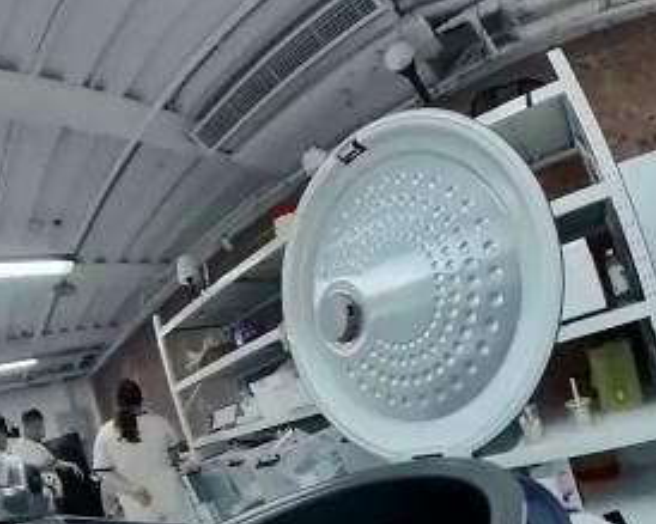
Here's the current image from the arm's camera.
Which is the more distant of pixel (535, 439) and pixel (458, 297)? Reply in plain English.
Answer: Pixel (535, 439) is the more distant one.
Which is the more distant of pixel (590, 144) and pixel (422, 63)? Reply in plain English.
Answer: Pixel (422, 63) is the more distant one.
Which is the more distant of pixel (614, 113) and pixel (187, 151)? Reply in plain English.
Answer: Pixel (187, 151) is the more distant one.
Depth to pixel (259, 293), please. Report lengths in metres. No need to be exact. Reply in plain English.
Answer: About 2.6 metres.
